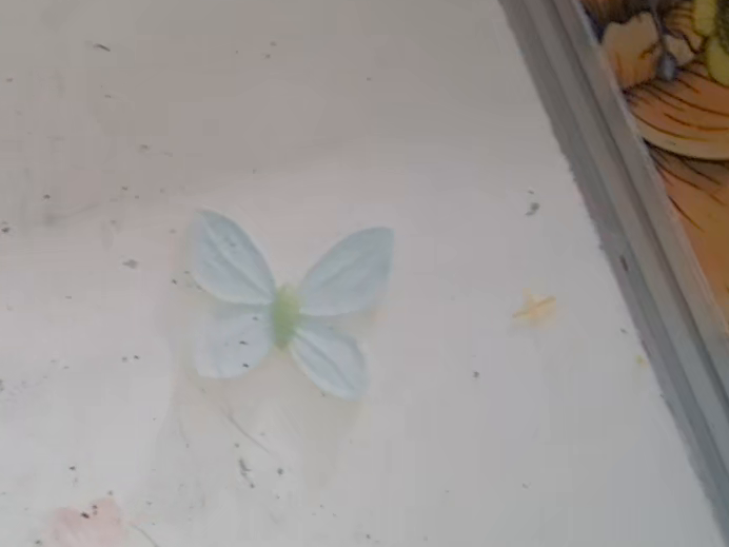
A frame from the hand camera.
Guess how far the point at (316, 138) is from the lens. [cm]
39.3 centimeters.

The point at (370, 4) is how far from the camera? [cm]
It's about 42.8 centimeters away.

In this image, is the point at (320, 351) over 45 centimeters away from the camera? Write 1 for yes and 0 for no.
0

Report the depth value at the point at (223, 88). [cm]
Its depth is about 38.9 centimeters.

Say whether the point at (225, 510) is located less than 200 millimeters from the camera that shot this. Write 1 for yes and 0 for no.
0

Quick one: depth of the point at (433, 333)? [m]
Roughly 0.375 meters.

